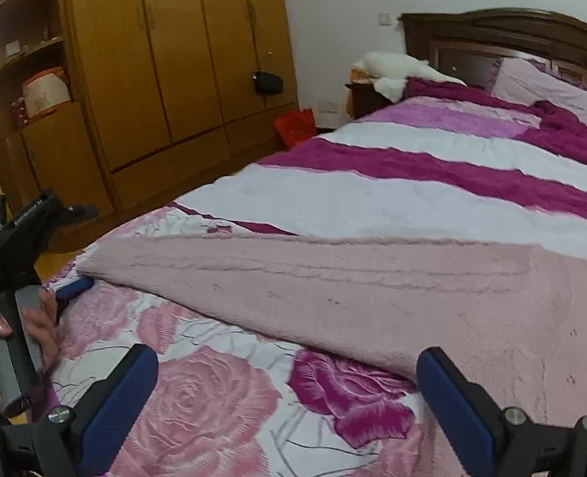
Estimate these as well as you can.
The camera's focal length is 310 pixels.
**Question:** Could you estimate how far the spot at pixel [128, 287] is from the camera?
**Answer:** About 28.9 cm

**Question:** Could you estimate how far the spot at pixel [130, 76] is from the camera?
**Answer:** About 128.9 cm

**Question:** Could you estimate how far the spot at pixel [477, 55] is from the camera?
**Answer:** About 132.0 cm

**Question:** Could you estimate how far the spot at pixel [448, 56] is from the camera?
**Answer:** About 144.0 cm

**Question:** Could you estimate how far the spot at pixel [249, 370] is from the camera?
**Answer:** About 18.7 cm

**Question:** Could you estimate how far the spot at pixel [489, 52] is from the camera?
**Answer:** About 127.2 cm

